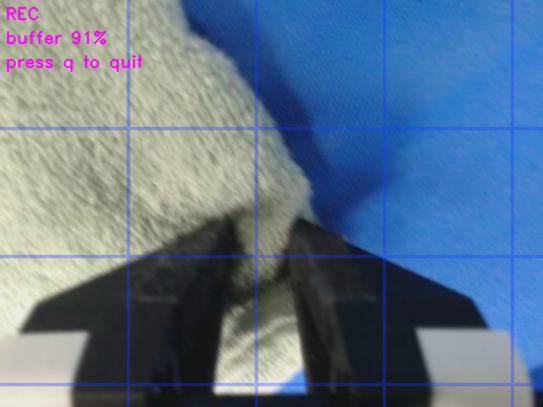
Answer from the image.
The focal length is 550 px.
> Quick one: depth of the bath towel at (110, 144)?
13.8 cm
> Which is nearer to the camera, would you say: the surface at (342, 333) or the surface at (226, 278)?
the surface at (342, 333)
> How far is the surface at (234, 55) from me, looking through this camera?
14.7 cm
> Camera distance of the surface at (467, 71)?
14.7 cm
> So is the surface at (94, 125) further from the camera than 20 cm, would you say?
no
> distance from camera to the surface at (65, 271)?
14.8 cm
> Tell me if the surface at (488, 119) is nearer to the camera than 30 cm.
yes
